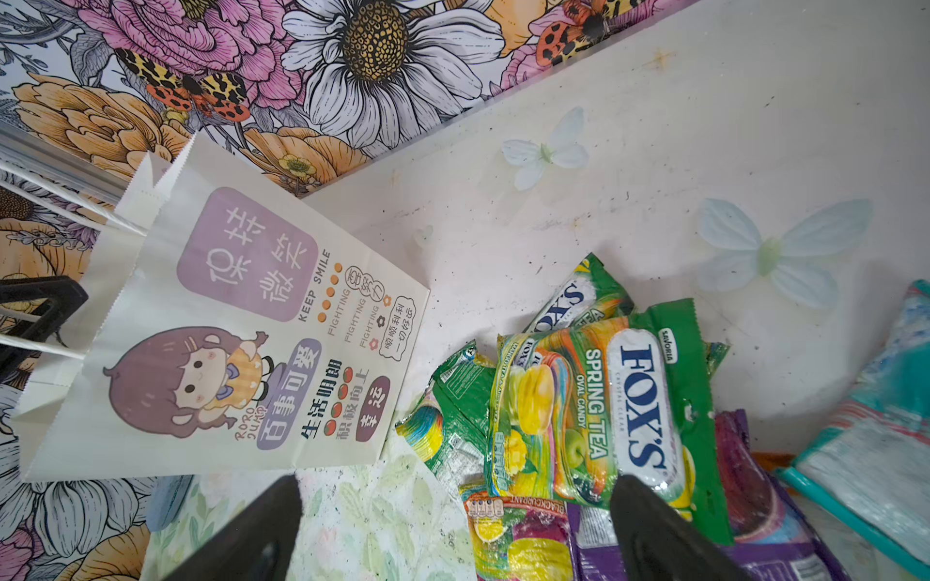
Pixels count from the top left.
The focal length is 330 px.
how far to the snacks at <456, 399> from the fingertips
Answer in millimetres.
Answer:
233
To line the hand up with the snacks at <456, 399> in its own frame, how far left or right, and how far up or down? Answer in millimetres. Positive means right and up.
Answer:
[-3, -137]
